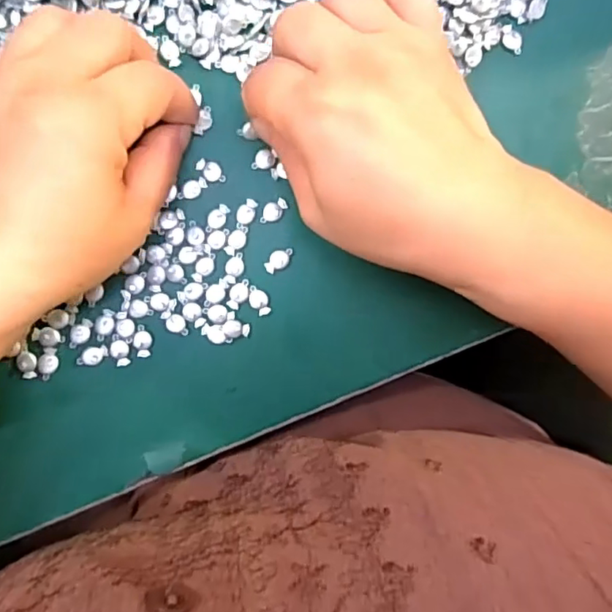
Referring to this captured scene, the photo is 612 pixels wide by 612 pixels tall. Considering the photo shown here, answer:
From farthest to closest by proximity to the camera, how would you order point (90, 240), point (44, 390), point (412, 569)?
point (44, 390), point (90, 240), point (412, 569)

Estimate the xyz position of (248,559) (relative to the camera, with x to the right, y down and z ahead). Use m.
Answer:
(-0.018, 0.077, 0.180)

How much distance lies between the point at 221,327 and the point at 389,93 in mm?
126

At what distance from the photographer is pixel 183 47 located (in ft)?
0.80

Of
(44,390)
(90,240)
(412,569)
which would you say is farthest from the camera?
(44,390)

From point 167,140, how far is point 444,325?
149 millimetres

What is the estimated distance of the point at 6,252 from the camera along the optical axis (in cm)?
17.7

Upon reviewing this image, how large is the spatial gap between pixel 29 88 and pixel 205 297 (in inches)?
4.43

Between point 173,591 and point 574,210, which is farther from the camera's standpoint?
point 574,210

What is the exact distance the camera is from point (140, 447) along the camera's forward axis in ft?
0.85

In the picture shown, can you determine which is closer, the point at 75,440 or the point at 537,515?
the point at 537,515

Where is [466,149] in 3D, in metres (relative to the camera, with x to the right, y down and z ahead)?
(0.055, -0.054, 0.193)

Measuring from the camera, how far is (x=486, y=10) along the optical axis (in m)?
0.24

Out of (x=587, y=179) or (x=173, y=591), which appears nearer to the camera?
(x=173, y=591)

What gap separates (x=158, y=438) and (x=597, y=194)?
0.765ft

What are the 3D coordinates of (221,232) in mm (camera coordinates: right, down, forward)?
(-39, -34, 253)

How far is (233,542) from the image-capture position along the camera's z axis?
0.613ft

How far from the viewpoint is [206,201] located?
251 mm

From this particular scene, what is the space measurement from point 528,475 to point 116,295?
0.583ft

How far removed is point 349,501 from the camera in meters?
0.19

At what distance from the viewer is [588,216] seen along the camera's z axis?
0.21 meters

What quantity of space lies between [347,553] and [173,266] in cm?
13.9

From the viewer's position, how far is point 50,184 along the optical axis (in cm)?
17.6
